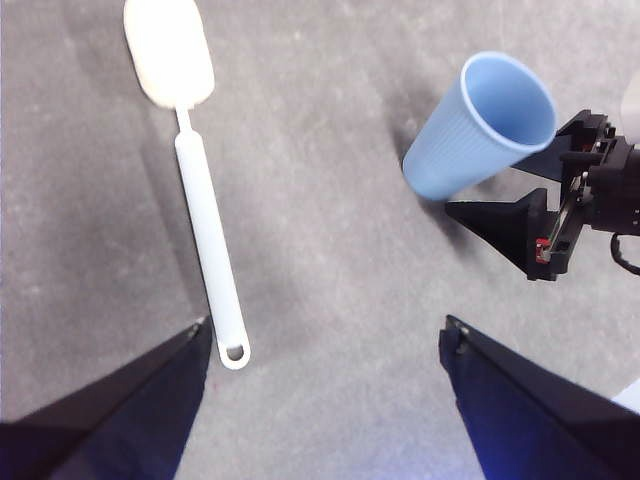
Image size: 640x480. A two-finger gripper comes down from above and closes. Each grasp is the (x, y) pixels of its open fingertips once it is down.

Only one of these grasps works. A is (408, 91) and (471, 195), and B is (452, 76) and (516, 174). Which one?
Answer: B

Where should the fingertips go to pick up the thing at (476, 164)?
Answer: [[443, 81], [526, 166]]

